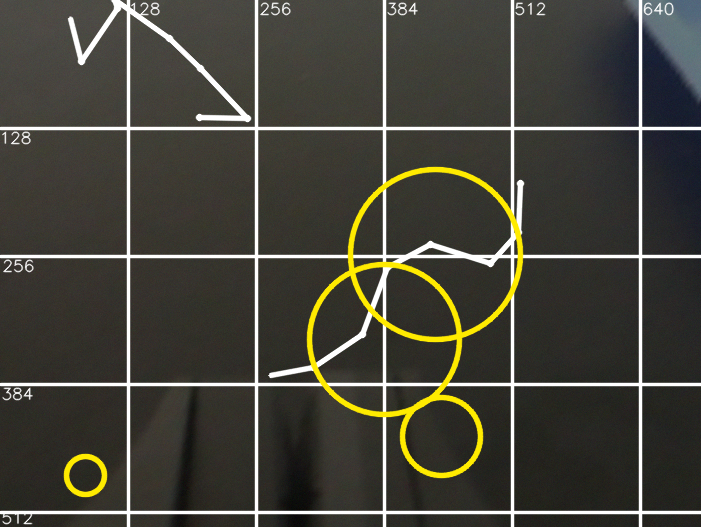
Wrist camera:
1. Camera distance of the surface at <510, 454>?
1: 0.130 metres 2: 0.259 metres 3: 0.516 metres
2
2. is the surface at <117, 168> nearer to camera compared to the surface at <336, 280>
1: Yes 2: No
2
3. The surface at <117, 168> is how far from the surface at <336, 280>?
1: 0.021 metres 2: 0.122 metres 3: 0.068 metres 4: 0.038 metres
2
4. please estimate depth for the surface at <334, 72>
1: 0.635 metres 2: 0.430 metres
2
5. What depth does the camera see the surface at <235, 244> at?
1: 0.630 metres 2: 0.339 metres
2
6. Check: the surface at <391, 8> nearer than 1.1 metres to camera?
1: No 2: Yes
2
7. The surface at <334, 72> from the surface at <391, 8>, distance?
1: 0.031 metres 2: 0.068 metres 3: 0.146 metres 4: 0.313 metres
2
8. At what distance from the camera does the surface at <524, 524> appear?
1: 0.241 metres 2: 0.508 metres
1
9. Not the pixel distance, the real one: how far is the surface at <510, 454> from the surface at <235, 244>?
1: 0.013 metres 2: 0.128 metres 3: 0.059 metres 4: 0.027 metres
2
